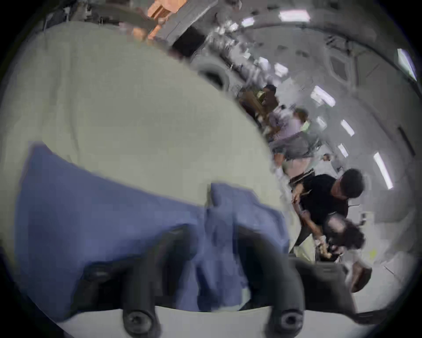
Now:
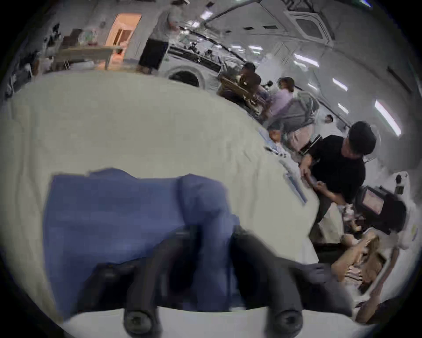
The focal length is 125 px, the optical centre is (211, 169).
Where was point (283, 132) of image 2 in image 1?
[284, 158]
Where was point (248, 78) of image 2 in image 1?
[267, 97]
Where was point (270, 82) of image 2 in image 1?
[284, 106]
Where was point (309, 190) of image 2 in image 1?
[295, 216]
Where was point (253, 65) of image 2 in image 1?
[275, 86]
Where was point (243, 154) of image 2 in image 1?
[256, 169]
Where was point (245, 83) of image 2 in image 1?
[264, 101]
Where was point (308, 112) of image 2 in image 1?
[311, 147]
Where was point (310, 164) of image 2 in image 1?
[301, 193]
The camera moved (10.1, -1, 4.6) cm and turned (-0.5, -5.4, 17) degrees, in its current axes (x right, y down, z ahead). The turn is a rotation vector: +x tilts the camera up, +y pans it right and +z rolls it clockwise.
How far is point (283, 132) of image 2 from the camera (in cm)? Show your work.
In image 1: (284, 158)
Lens distortion: too large to triangulate
Depth by eye ≈ 116.4 cm
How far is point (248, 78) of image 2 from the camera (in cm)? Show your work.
In image 1: (267, 97)
Lens distortion: too large to triangulate
Depth by eye ≈ 116.9 cm
